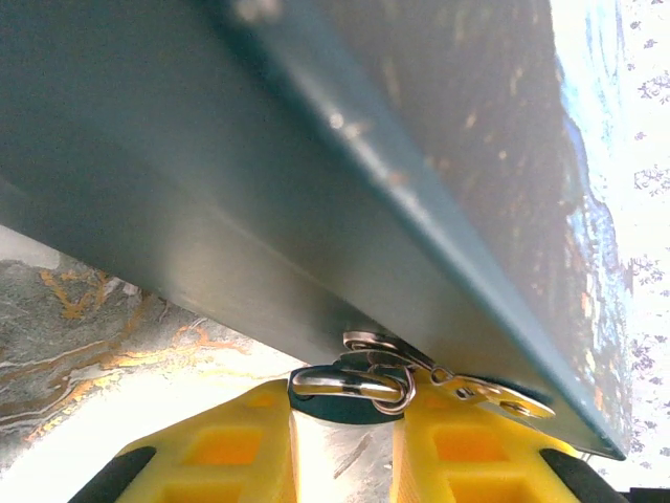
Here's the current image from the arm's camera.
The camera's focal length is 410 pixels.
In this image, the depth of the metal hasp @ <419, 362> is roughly 8 centimetres.
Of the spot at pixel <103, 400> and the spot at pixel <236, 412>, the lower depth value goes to the spot at pixel <236, 412>.
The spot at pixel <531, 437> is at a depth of 7 centimetres.
